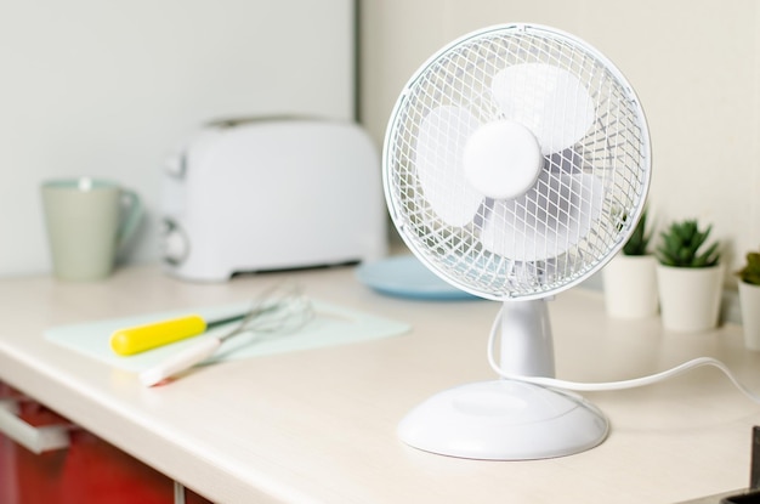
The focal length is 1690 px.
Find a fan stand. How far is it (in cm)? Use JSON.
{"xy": [508, 405], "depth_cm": 128.2}
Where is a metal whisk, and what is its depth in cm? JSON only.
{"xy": [255, 320], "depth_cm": 163.3}
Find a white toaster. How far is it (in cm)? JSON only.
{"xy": [271, 198], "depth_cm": 189.3}
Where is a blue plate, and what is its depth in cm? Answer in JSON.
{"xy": [407, 279], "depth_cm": 181.8}
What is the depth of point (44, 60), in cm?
188.3
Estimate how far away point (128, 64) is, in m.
1.949
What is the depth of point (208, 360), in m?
1.499
